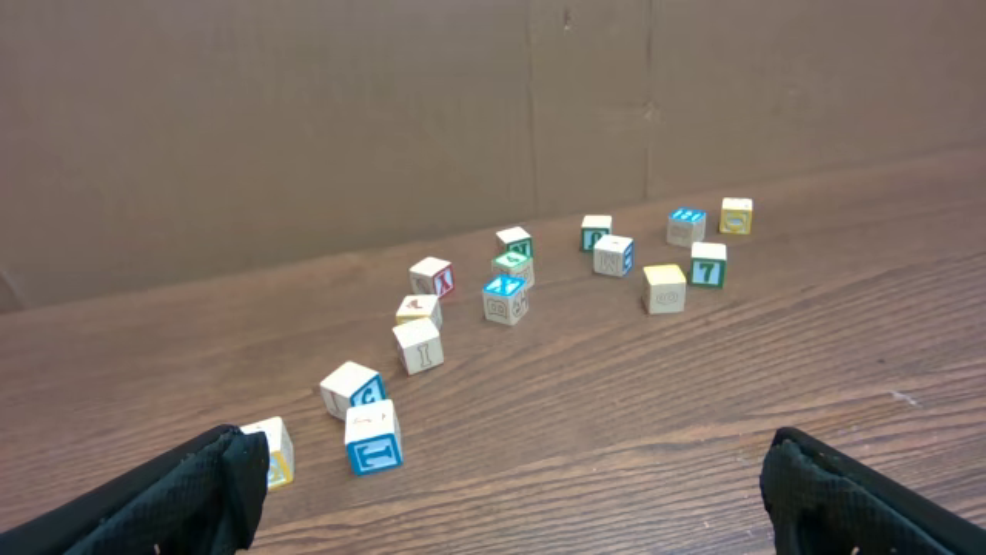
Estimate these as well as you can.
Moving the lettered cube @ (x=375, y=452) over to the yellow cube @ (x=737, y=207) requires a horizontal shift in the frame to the right.
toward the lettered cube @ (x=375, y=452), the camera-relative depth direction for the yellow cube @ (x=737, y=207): closer
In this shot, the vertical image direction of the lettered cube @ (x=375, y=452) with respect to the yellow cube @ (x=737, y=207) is down.
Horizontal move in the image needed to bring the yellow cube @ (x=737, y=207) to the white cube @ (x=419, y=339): left.
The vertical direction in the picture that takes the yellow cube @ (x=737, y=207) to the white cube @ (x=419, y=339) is down.
